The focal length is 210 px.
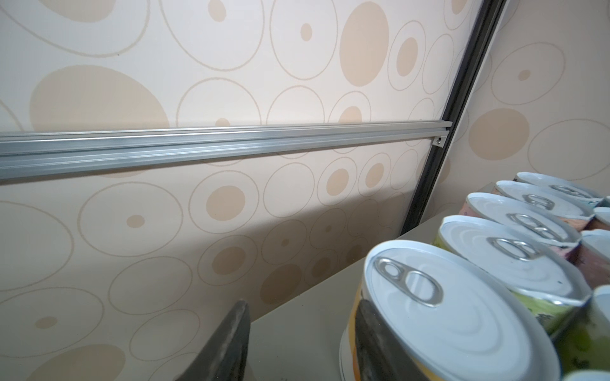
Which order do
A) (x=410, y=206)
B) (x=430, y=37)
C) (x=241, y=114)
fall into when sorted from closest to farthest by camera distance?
(x=241, y=114)
(x=430, y=37)
(x=410, y=206)

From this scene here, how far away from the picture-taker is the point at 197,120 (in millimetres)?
258

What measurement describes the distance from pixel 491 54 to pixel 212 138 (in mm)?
604

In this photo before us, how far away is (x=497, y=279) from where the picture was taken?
4.51 inches

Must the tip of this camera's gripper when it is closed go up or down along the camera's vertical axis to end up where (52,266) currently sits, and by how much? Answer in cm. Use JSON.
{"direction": "down", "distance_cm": 3.1}

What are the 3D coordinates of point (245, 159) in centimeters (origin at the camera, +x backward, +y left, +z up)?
(-31.4, 8.4, 4.2)

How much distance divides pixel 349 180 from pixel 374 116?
127mm

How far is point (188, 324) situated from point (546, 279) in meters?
0.471

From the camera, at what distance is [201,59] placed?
0.235m

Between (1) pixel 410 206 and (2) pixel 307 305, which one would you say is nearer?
(2) pixel 307 305

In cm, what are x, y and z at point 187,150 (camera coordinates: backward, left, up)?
(-23.8, 12.8, 4.1)

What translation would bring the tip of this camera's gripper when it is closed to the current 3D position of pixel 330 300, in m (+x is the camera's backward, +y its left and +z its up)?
(-0.069, -0.022, -0.028)

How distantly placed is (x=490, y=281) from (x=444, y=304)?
0.112 feet

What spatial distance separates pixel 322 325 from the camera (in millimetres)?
146

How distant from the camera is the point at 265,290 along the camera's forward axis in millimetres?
460

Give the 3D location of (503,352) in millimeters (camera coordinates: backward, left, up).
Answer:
(-81, -77, -58)

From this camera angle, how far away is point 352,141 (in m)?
0.362

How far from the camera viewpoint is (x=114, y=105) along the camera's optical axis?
8.39 inches

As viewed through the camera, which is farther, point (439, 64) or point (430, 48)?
point (439, 64)

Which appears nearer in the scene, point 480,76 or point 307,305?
point 307,305

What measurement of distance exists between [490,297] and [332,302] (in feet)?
0.313

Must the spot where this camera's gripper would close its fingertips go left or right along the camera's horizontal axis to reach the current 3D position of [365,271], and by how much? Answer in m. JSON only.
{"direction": "right", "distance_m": 0.033}

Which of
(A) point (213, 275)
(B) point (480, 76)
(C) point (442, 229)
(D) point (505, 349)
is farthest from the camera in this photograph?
(B) point (480, 76)

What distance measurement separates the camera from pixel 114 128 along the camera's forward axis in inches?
8.68

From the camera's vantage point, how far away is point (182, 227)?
1.009 feet

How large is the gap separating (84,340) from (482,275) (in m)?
0.467

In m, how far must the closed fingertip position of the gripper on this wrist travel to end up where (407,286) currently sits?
0.054
